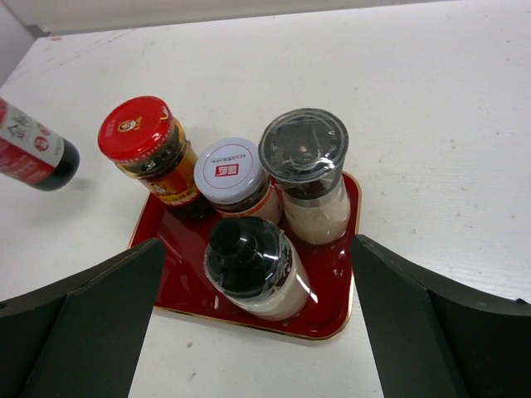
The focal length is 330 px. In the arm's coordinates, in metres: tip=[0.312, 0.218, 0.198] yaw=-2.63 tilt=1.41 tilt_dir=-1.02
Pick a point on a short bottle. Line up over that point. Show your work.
Short bottle: pixel (253, 265)
Spot straight below the gripper: (308, 317)
Gap right in the image ≈ -0.019 m
Gap up in the image ≈ 0.012 m
Image right, in the arm's axes = (cos(yaw), sin(yaw)) = (cos(-2.63), sin(-2.63)) = (-0.872, -0.490)
Image up, in the arm's axes = (-sin(yaw), cos(yaw)) = (0.490, -0.872)
Move = gap right × image right + gap up × image up = -0.019 × (-0.872, -0.490) + 0.012 × (0.490, -0.872) = (0.022, -0.001) m
New position = tip + move = (0.312, 0.218) + (0.022, -0.001) = (0.334, 0.217) m
Distance to move = √(0.022² + (-0.001)²) = 0.022 m
Lined up before moving (within 0.02 m)? 0.022 ≥ 0.02, so no
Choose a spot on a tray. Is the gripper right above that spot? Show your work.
Tray: pixel (187, 292)
Spot straight below the gripper: (308, 317)
Gap right in the image ≈ -0.123 m
Gap up in the image ≈ 0.031 m
Image right, in the arm's axes = (cos(yaw), sin(yaw)) = (cos(-2.63), sin(-2.63)) = (-0.872, -0.490)
Image up, in the arm's axes = (-sin(yaw), cos(yaw)) = (0.490, -0.872)
Move = gap right × image right + gap up × image up = -0.123 × (-0.872, -0.490) + 0.031 × (0.490, -0.872) = (0.122, 0.033) m
New position = tip + move = (0.312, 0.218) + (0.122, 0.033) = (0.434, 0.251) m
Distance to move = √(0.122² + 0.033²) = 0.126 m
Lined up (within 0.02 m)? 0.126 ≥ 0.02, so no
